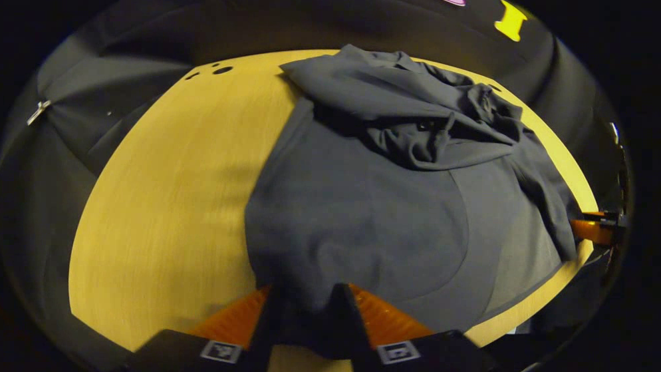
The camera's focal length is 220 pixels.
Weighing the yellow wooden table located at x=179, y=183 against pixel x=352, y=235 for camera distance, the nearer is pixel x=352, y=235.
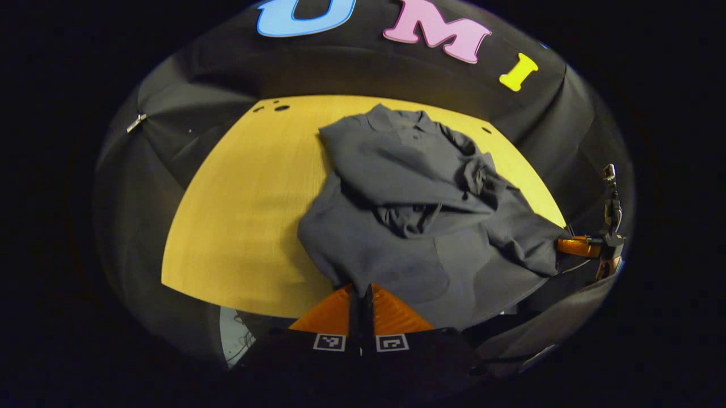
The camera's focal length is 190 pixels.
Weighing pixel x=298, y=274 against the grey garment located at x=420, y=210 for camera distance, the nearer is pixel x=298, y=274.
